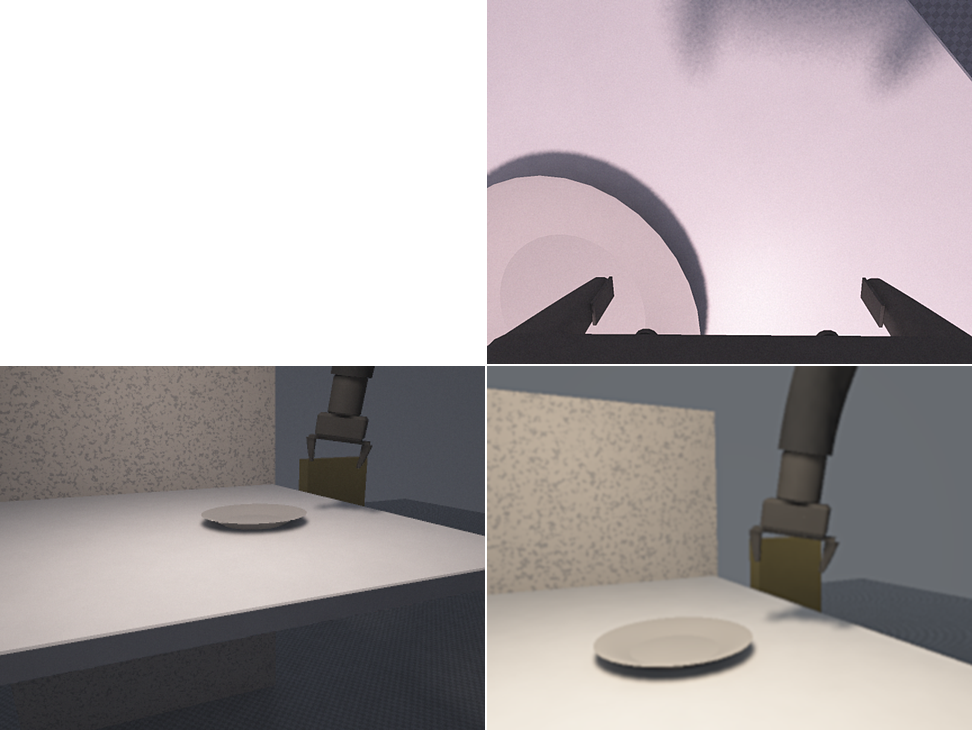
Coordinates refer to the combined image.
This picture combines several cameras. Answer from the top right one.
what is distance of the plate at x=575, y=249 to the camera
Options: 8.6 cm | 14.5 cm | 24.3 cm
24.3 cm
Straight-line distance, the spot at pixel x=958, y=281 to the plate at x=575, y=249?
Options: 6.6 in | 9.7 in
9.7 in
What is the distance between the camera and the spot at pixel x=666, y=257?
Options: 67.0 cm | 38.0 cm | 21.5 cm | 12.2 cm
21.5 cm
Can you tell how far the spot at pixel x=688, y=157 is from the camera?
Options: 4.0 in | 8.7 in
8.7 in
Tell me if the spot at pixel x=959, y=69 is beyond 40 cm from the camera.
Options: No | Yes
No
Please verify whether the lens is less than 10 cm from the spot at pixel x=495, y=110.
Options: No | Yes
No
